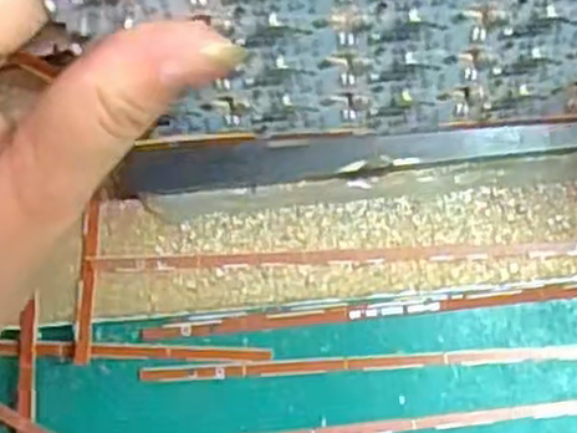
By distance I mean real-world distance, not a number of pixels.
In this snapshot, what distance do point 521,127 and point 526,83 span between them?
24 mm

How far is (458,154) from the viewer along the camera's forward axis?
0.25 meters

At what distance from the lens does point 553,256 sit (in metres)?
0.26

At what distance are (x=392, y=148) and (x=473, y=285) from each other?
1.94 inches

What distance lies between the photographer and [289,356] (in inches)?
10.67

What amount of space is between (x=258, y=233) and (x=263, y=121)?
40mm

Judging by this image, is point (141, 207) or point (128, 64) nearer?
point (128, 64)

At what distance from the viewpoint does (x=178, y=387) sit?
273 millimetres

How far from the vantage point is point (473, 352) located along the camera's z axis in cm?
26.9

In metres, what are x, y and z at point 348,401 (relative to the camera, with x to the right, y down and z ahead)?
(0.018, 0.055, 0.269)

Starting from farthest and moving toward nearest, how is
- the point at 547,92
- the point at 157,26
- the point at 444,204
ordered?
the point at 444,204 → the point at 547,92 → the point at 157,26

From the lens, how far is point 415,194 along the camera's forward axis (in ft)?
0.86

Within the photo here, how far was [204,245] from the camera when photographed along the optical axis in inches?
10.52

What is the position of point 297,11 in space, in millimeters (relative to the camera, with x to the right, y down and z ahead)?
(2, -43, 191)

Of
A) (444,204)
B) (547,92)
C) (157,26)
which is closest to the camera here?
(157,26)

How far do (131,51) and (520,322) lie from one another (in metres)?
0.14

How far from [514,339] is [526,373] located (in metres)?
0.01

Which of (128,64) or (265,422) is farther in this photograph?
(265,422)

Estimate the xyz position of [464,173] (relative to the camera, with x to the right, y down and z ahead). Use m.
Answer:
(0.052, -0.013, 0.261)

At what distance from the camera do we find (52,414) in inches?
10.64

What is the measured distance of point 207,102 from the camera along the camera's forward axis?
22.9 centimetres

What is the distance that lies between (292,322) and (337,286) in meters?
0.02
